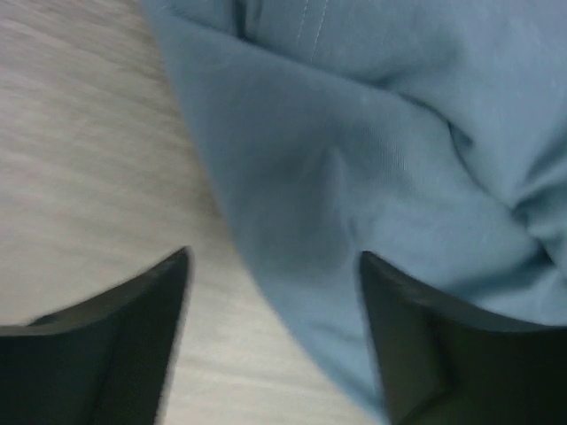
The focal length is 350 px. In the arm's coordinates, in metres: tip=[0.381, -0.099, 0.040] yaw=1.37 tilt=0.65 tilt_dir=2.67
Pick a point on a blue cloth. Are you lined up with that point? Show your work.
Blue cloth: pixel (337, 146)
Where the gripper would land if lowered vertically: (268, 241)
Gap right in the image ≈ 0.034 m
Gap up in the image ≈ 0.045 m
Image right, in the arm's axes = (cos(yaw), sin(yaw)) = (cos(1.37), sin(1.37)) = (0.199, 0.980)
Image up, in the arm's axes = (-sin(yaw), cos(yaw)) = (-0.980, 0.199)
Move = gap right × image right + gap up × image up = 0.034 × (0.199, 0.980) + 0.045 × (-0.980, 0.199) = (-0.037, 0.042) m
Target = tip + move = (0.381, -0.099) + (-0.037, 0.042) = (0.344, -0.057) m
Distance to move = √((-0.037)² + 0.042²) = 0.056 m
Lined up (within 0.02 m)? 0.056 ≥ 0.02, so no
